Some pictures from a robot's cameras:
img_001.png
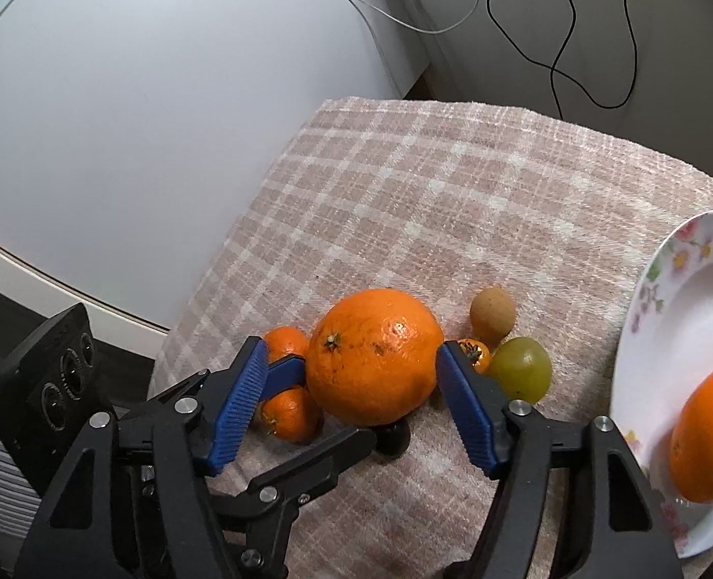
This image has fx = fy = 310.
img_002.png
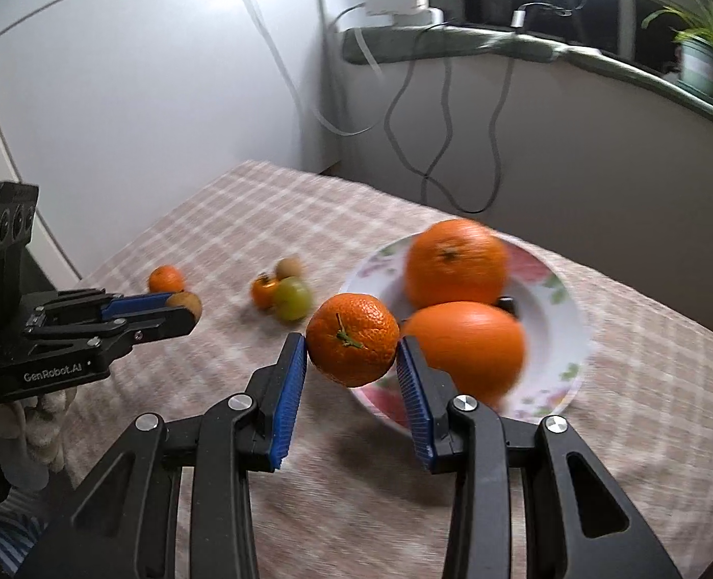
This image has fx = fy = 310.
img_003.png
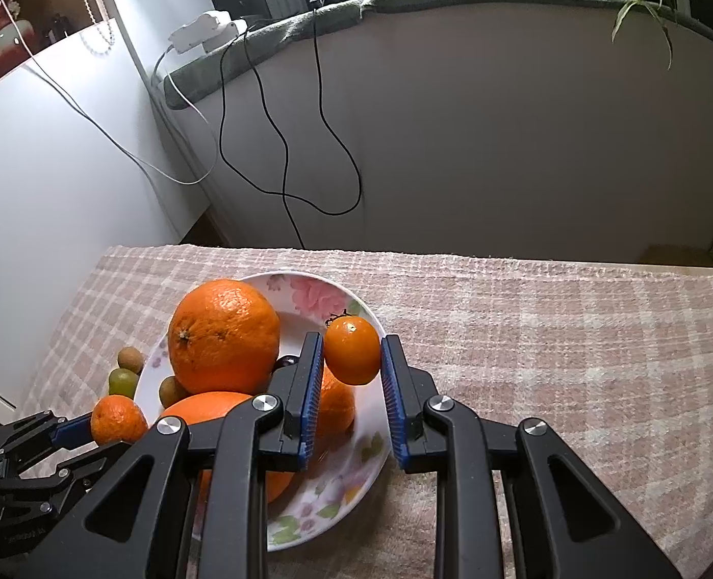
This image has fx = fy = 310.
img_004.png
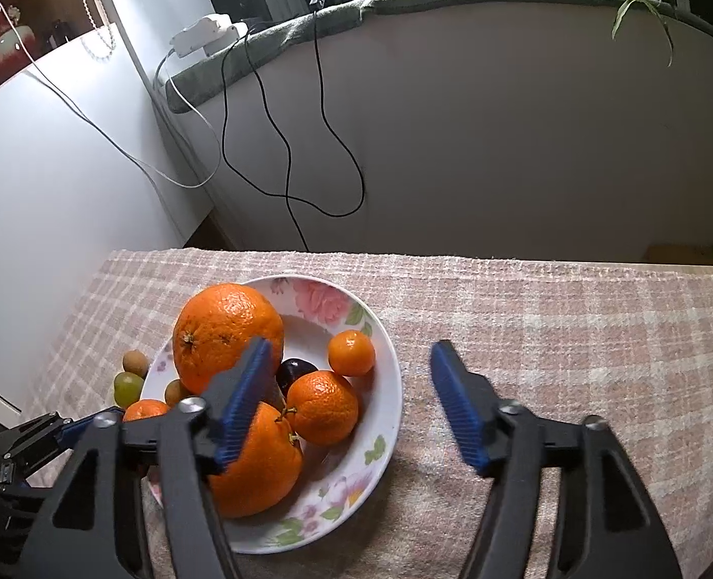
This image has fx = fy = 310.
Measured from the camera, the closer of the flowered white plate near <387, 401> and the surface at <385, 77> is the flowered white plate near <387, 401>.
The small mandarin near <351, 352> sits 14.8 cm from the camera.
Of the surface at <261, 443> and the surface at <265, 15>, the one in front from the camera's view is the surface at <261, 443>.
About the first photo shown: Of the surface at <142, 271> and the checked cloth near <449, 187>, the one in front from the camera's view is the checked cloth near <449, 187>.
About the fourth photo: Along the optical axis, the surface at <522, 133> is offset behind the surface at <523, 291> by 17.8 cm.
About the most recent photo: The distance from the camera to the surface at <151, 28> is 38.1 cm.
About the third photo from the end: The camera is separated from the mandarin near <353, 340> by 11.1 cm.
